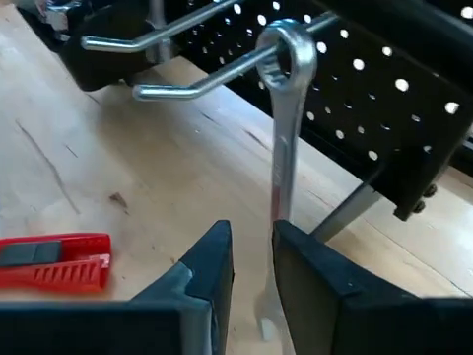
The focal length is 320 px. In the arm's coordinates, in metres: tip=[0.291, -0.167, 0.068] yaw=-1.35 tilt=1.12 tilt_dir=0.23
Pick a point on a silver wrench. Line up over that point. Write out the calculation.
Silver wrench: pixel (283, 148)
Spot straight below the gripper: (247, 319)
Gap right in the image ≈ 0.011 m
Gap up in the image ≈ 0.024 m
Image right, in the arm's axes = (cos(yaw), sin(yaw)) = (cos(-1.35), sin(-1.35)) = (0.219, -0.976)
Image up, in the arm's axes = (-sin(yaw), cos(yaw)) = (0.976, 0.219)
Move = gap right × image right + gap up × image up = 0.011 × (0.219, -0.976) + 0.024 × (0.976, 0.219) = (0.026, -0.005) m
Target = tip + move = (0.291, -0.167) + (0.026, -0.005) = (0.317, -0.172) m
Distance to move = √(0.026² + (-0.005)²) = 0.026 m
Lined up before moving (within 0.02 m)? 0.026 ≥ 0.02, so no
